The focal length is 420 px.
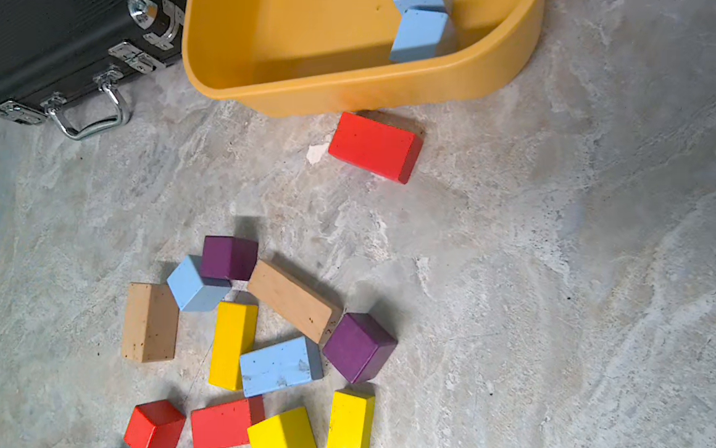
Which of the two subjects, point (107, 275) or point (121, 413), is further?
point (107, 275)

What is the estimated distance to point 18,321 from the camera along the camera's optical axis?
1.535ft

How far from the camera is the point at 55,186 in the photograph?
0.478 metres

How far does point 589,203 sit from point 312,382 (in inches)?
8.01

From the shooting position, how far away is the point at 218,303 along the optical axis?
337mm

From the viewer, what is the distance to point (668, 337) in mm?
202

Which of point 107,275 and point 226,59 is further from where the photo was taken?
point 107,275

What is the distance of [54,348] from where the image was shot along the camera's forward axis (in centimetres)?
42.6

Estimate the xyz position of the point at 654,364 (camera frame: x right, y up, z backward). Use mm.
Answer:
(148, -66, -202)

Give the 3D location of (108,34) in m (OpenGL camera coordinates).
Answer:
(-0.213, 0.149, -0.372)

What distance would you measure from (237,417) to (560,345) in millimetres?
219

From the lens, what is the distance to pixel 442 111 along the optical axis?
0.920 feet

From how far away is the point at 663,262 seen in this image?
210 mm

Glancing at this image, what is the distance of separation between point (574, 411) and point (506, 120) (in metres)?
0.159

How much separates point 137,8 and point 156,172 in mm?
127

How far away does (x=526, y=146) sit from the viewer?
0.825ft

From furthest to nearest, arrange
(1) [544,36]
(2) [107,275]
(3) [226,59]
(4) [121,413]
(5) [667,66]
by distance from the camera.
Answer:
(2) [107,275] → (4) [121,413] → (3) [226,59] → (1) [544,36] → (5) [667,66]

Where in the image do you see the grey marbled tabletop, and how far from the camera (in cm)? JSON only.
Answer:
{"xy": [658, 277], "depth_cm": 20.9}
